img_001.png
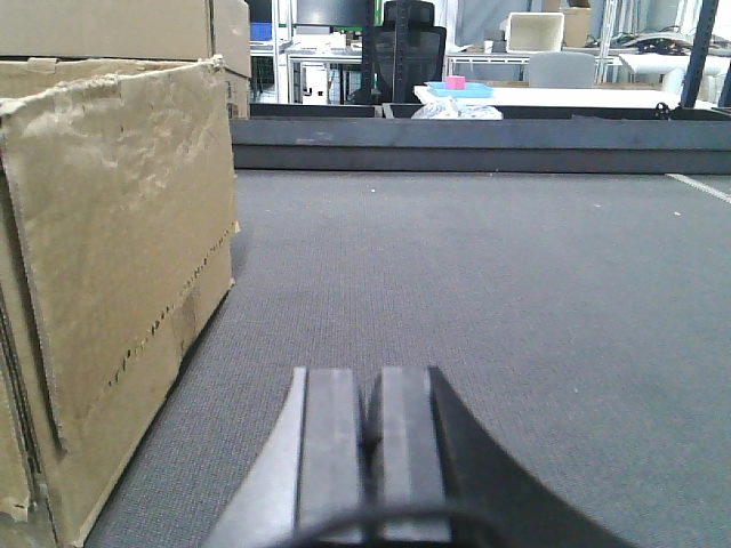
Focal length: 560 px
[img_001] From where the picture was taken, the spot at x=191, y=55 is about 80.5 cm away.
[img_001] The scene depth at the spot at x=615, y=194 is 80.4 cm.
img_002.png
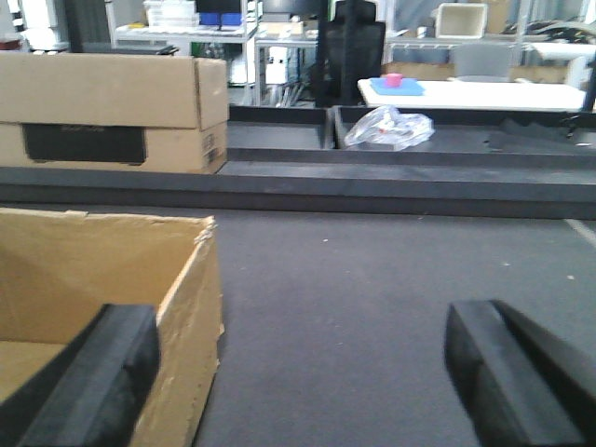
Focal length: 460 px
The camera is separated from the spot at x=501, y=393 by 8.2 cm.
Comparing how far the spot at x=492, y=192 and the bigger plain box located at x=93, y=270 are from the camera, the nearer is the bigger plain box located at x=93, y=270.
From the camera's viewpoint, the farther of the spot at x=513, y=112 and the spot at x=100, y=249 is the spot at x=513, y=112.
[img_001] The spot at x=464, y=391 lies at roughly 38.1 cm from the camera.
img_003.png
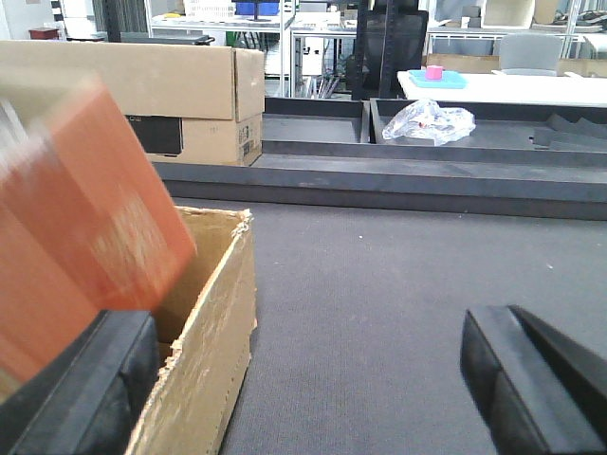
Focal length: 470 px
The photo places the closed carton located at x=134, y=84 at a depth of 85.7 cm.
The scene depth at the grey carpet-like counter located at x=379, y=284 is 69.9 cm.
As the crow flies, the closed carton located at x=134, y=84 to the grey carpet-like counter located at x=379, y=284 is 56.3 cm.
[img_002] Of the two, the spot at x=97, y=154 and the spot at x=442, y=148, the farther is the spot at x=442, y=148.
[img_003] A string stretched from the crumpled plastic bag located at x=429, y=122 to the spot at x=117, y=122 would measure 134.4 cm.
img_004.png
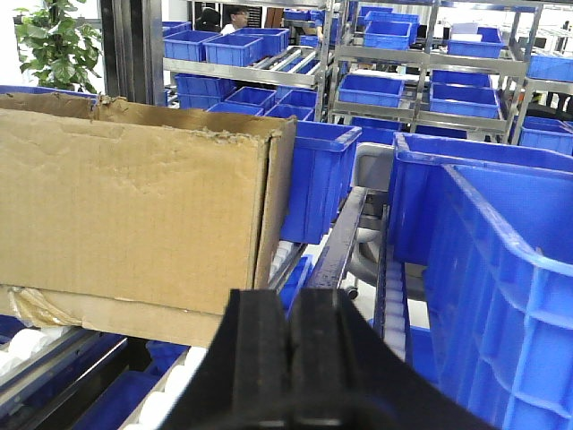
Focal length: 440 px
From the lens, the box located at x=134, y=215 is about 38.9 cm away.
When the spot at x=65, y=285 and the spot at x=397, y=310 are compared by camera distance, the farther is the spot at x=397, y=310.
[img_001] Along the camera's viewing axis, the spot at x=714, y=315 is 48.2 cm out.
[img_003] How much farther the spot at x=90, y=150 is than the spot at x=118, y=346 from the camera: 20.9 cm.
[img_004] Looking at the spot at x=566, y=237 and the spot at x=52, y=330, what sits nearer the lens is the spot at x=52, y=330.
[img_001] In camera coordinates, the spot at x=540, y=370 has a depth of 40.4 cm.
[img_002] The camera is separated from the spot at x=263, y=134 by 168.6 cm.
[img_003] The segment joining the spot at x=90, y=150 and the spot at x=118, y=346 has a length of 24.0 cm.
